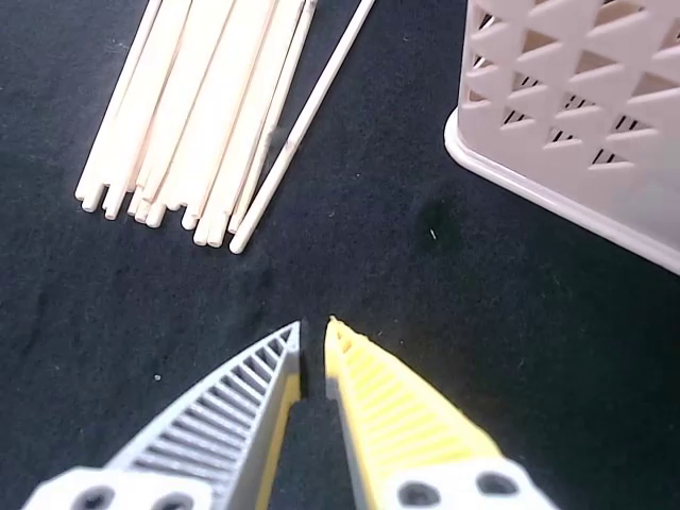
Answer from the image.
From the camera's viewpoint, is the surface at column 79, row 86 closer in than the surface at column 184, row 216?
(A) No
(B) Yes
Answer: (A) No
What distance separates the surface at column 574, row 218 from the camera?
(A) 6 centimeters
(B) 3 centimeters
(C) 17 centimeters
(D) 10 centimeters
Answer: (C) 17 centimeters
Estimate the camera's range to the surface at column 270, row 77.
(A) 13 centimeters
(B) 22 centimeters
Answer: (B) 22 centimeters
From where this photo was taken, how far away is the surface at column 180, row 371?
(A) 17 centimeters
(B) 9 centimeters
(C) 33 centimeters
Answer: (A) 17 centimeters
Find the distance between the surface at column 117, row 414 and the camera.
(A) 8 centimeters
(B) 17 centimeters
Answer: (B) 17 centimeters
